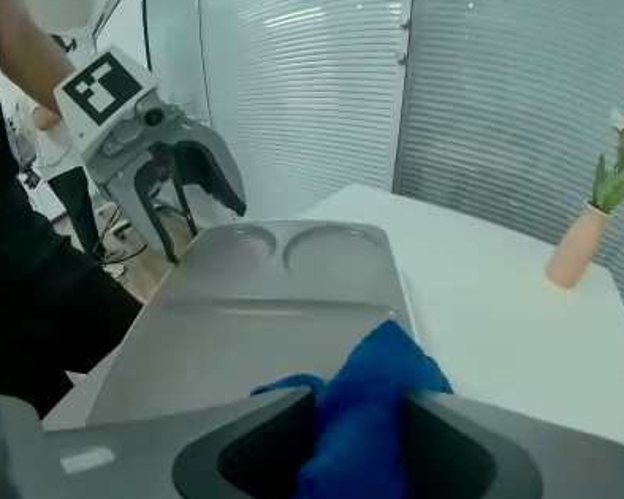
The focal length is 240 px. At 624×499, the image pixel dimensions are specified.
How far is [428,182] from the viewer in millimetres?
716

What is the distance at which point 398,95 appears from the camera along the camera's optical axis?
0.628 metres

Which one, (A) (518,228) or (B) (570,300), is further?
(A) (518,228)

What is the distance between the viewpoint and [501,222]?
0.604 m

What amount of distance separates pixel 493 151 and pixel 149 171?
0.758m

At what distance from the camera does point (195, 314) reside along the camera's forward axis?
156 mm

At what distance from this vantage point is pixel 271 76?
0.884 metres

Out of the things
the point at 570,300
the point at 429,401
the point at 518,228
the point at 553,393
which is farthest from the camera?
the point at 518,228

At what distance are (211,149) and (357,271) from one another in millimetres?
179

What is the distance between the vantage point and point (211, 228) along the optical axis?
9.77 inches

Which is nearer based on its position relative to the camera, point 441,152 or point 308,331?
point 308,331

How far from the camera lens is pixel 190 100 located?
1.288 metres

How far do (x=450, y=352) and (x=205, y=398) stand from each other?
21.6 cm

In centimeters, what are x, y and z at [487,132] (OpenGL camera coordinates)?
(46.6, 34.5, -52.5)

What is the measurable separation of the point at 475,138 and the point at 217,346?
762 mm

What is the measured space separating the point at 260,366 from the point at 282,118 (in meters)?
1.035

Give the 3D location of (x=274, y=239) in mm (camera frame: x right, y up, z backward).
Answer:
(-34, 9, -219)

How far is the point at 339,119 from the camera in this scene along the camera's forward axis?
80.2 centimetres

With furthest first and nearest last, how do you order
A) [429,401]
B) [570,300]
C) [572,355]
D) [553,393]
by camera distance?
[570,300] > [572,355] > [553,393] > [429,401]

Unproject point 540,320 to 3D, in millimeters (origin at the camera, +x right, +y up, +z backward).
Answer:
(275, -83, -199)

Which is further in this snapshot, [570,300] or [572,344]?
[570,300]

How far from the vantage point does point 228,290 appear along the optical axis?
0.172 m

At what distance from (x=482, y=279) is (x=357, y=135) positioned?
0.684 m
